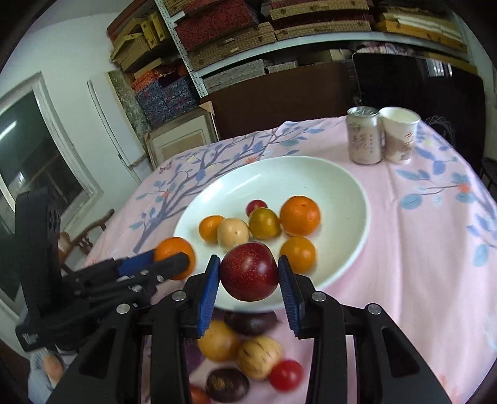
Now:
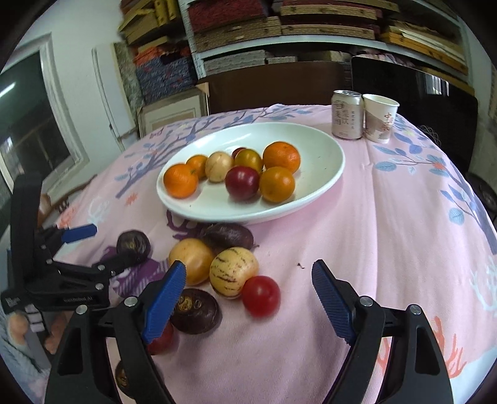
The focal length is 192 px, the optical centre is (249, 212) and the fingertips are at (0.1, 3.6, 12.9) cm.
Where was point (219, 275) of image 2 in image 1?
[246, 366]
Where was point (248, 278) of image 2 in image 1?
[272, 366]
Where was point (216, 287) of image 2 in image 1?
[244, 371]
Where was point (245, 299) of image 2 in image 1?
[272, 380]
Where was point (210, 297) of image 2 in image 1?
[239, 374]
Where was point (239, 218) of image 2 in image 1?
[258, 310]
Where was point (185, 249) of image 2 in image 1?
[212, 336]
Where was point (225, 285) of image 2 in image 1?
[253, 372]
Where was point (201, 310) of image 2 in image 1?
[233, 388]
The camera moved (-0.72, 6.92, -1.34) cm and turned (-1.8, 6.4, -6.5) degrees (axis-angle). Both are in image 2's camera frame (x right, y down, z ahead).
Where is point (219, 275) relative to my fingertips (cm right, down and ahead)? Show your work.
Match in image 1: (246, 366)
Lens distortion: too large to triangulate
Depth ≈ 12.6 cm
Right of the camera ≈ -2.1 cm
Down from the camera ≈ 4.4 cm
Offset = (right, down, depth) − fingertips = (-2.1, 4.4, 12.6) − (0.1, 3.6, 12.9) = (-2.2, 0.8, -0.3) cm
Is that point where the fingertips would close? maybe
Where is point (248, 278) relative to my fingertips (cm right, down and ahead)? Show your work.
Match in image 1: (272, 366)
Lens distortion: too large to triangulate
Depth ≈ 13.0 cm
Right of the camera ≈ -0.1 cm
Down from the camera ≈ 4.7 cm
Offset = (right, down, depth) − fingertips = (-0.1, 4.7, 13.0) − (0.1, 3.6, 12.9) = (-0.2, 1.1, 0.1) cm
Is that point where the fingertips would close? maybe
